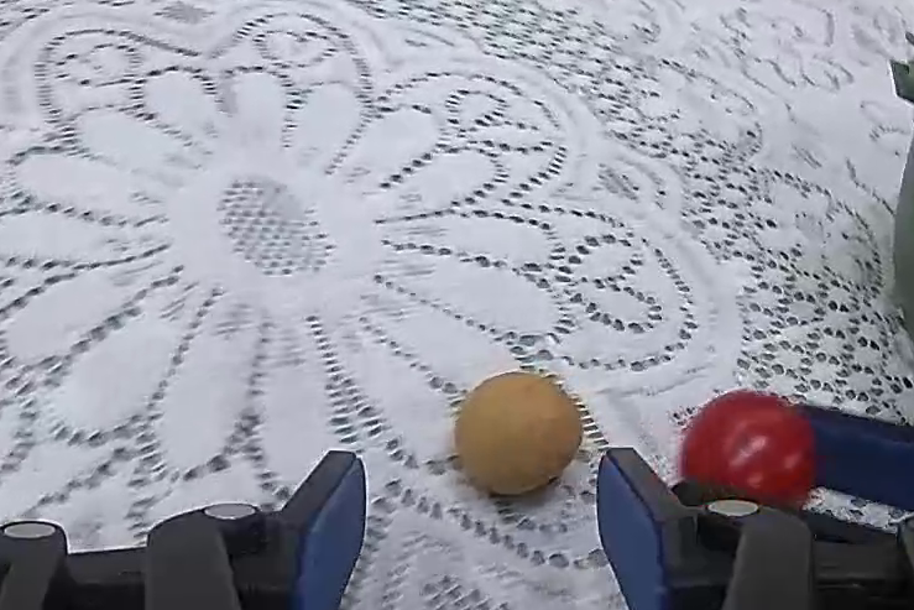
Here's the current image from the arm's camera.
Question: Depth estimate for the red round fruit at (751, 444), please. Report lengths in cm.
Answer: approx. 17.5 centimetres

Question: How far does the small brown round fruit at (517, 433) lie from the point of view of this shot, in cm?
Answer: approx. 18.4 centimetres

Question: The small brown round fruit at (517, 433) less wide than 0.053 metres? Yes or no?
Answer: yes

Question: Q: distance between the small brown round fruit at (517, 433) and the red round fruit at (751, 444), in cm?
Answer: approx. 4.7 centimetres

